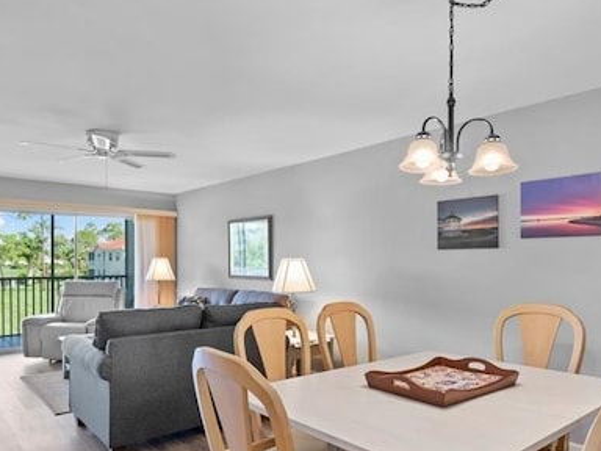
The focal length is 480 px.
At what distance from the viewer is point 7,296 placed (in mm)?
6282

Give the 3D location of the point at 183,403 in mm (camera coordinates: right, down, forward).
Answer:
(-803, 1223, 3141)

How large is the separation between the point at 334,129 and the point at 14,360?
4.67 m

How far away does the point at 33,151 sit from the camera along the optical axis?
4.54m

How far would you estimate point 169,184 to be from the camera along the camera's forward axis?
6617 mm

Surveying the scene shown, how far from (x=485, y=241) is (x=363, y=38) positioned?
1927 millimetres

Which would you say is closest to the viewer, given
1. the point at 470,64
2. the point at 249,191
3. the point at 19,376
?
the point at 470,64

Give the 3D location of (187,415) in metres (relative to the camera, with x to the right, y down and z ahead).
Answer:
(-0.79, 1.32, 3.15)

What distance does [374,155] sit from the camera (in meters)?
4.54

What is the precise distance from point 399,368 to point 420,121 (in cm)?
219

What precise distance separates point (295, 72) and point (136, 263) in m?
5.18

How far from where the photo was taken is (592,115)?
3180 millimetres

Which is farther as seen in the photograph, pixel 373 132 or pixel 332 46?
pixel 373 132

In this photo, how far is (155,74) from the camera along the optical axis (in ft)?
9.27

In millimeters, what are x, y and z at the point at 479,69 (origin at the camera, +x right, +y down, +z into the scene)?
(1013, -877, 2856)

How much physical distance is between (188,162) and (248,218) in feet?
3.83

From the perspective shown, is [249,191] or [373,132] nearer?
[373,132]

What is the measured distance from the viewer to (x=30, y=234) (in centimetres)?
644

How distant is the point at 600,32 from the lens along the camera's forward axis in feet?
8.01

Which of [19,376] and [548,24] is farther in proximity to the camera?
[19,376]

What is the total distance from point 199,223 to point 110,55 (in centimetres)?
460

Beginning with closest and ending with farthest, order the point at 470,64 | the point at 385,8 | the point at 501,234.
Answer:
1. the point at 385,8
2. the point at 470,64
3. the point at 501,234

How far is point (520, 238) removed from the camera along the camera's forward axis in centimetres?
347
